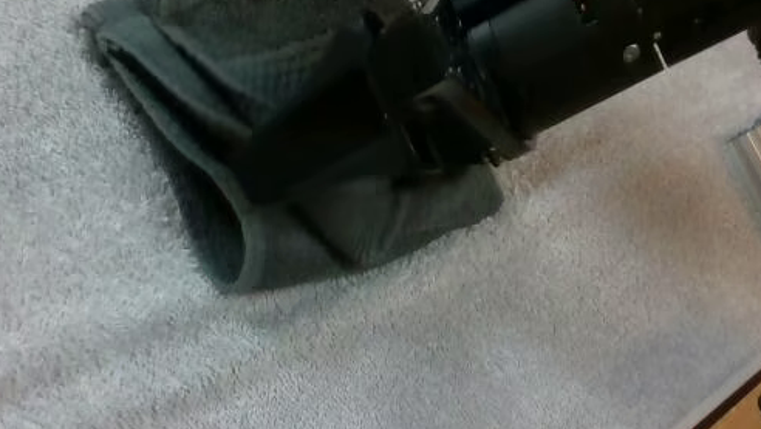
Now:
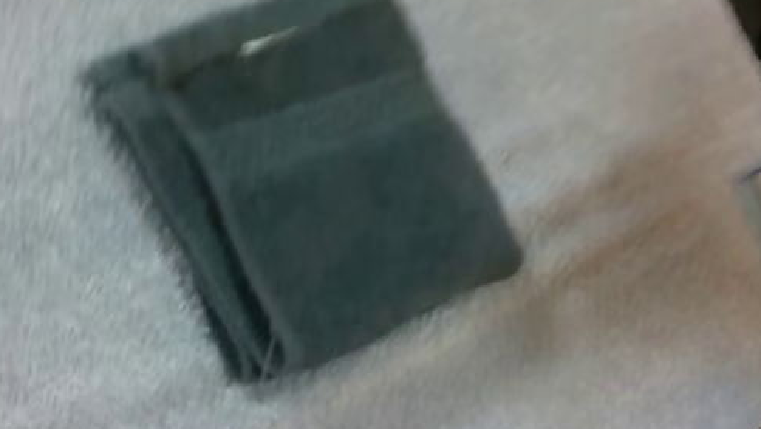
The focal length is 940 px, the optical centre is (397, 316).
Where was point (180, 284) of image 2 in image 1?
[167, 224]
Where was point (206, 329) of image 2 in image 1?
[193, 266]
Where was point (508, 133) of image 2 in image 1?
hidden
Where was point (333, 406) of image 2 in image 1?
[317, 343]
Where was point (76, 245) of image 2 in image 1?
[67, 184]
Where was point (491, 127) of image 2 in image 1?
hidden
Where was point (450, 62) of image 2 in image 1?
hidden
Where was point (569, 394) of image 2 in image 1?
[552, 340]
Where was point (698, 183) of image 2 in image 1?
[683, 143]
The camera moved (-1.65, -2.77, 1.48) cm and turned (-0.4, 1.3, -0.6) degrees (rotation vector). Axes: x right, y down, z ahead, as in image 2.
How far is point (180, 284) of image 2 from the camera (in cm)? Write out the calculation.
Match in image 1: (167, 224)
Lens distortion: small
Corrected for the turn = (167, 224) rotated by (0.4, -1.3, 0.6) degrees = (145, 214)
Disparity in y = 214 - 284 = -70 px
Pixels from centre = 214 - 316 = -102 px
Depth = (focal length * move down - pixels from centre * move ahead) / disparity = (940 * (-2.77) - (-102) * 1.48) / (-70) = (-2603.8 - (-150.96)) / (-70) = -2452.84 / (-70) = 35.0 cm
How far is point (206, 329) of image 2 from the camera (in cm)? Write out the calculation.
Match in image 1: (193, 266)
Lens distortion: small
Corrected for the turn = (193, 266) rotated by (0.4, -1.3, 0.6) degrees = (171, 257)
Disparity in y = 257 - 329 = -72 px
Pixels from centre = 257 - 316 = -59 px
Depth = (focal length * move down - pixels from centre * move ahead) / disparity = (940 * (-2.77) - (-59) * 1.48) / (-72) = (-2603.8 - (-87.32)) / (-72) = -2516.48 / (-72) = 35.0 cm
